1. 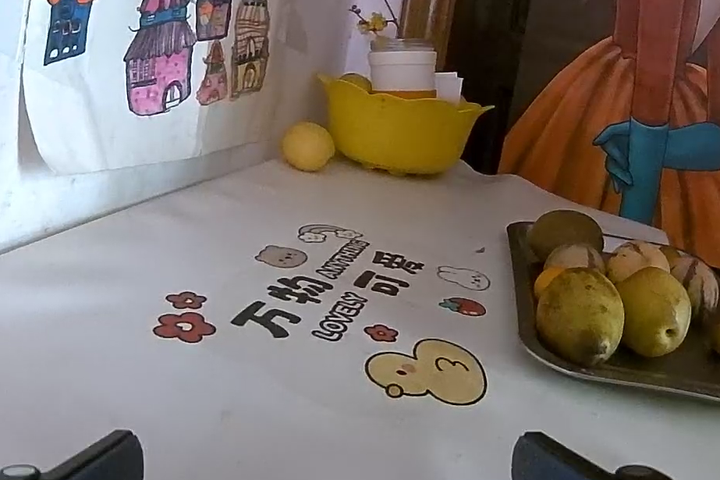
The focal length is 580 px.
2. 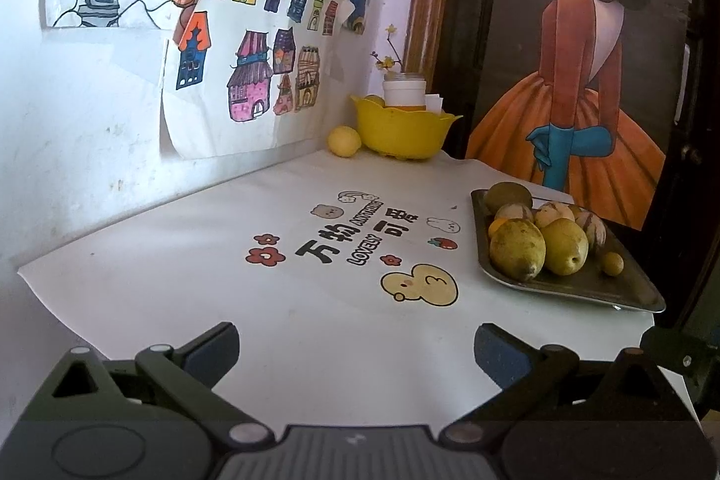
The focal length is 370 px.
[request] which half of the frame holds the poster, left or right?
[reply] Left.
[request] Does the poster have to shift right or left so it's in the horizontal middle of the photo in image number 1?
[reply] Right.
